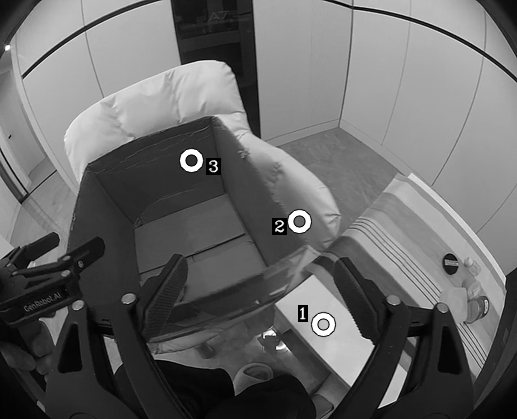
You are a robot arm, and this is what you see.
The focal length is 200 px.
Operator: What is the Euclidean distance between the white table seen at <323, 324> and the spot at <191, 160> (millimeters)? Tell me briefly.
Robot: Best guess: 396 millimeters.
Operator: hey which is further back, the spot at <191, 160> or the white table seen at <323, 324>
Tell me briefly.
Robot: The spot at <191, 160> is deeper.
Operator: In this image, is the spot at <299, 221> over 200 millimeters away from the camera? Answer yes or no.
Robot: yes
